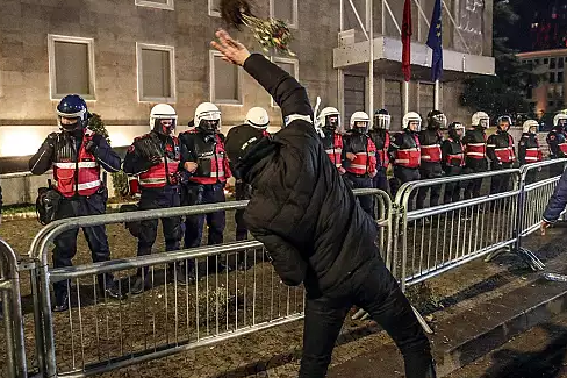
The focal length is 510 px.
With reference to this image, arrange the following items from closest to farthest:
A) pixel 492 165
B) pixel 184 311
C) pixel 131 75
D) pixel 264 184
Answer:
1. pixel 264 184
2. pixel 184 311
3. pixel 492 165
4. pixel 131 75

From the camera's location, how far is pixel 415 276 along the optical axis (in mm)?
5162

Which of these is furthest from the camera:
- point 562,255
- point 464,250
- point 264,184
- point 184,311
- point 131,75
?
point 131,75

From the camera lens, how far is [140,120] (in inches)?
610

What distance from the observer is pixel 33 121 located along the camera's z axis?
13.6 m

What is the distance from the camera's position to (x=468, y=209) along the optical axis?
5880 millimetres

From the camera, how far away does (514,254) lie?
269 inches

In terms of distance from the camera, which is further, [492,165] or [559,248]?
[492,165]

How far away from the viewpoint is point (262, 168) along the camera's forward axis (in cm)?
246

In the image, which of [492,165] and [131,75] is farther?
[131,75]

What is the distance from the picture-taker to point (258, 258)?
6072 mm

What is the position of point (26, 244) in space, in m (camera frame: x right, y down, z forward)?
(-4.29, 0.93, 8.38)

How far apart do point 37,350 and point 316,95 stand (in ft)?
58.5

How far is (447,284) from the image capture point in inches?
237

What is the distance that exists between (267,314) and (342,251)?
2.22 m

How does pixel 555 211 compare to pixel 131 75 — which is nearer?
pixel 555 211

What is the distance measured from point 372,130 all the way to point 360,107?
12.2 metres

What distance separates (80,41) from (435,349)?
43.8ft

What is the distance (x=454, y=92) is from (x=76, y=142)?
2420 centimetres

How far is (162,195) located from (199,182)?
0.71 meters

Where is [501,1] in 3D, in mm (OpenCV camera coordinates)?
(12276, -10563, 29766)

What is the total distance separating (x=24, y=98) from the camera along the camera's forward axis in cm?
1339

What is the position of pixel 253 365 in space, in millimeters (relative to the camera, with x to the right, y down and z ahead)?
(-230, 1366, 3969)
